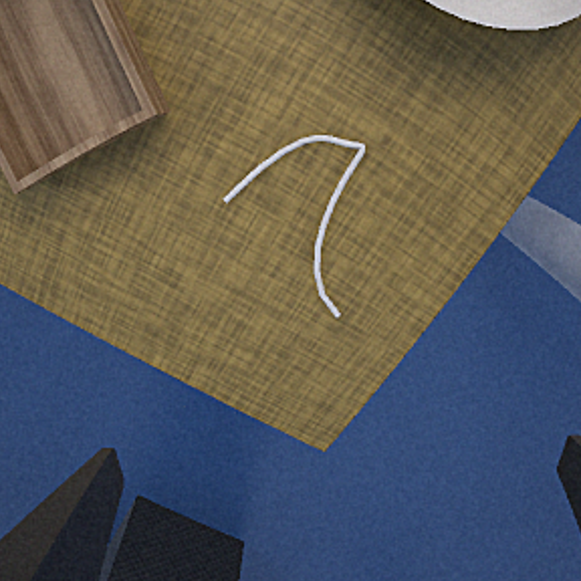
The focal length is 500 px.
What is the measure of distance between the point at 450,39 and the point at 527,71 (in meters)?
0.064

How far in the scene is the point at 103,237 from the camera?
0.394 metres

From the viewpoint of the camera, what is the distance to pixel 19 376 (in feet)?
3.814

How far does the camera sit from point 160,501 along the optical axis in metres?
1.310

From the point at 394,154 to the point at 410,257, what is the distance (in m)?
0.083

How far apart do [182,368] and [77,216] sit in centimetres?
16.2

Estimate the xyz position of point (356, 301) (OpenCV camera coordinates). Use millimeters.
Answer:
(54, 9, 410)

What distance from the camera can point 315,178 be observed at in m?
0.373

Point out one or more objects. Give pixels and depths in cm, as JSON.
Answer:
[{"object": "tray", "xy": [43, 41], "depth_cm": 32.9}]

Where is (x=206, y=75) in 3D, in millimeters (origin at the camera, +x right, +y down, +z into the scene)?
(-60, -160, 345)

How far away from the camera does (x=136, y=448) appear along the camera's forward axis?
1.237m

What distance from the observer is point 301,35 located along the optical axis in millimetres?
333

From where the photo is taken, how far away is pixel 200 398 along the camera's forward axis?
116.8 cm

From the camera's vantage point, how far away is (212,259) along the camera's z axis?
400 mm
